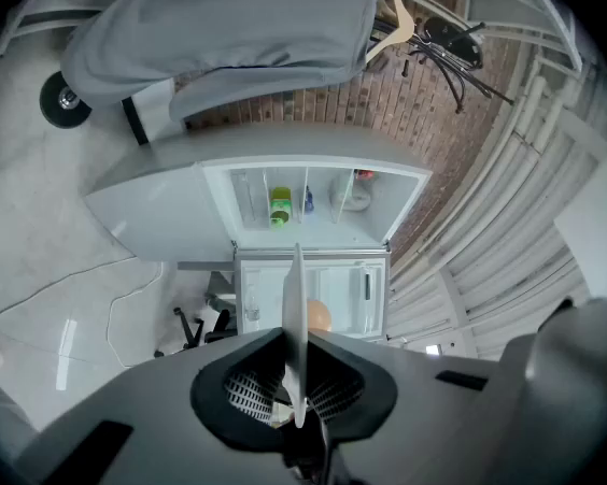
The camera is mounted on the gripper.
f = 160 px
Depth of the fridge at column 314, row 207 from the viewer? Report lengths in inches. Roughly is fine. 38 inches
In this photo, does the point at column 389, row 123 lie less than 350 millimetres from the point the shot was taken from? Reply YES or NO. NO
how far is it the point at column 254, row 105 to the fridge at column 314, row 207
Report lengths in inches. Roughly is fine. 26 inches
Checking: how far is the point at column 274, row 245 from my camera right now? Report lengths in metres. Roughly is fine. 0.79 metres
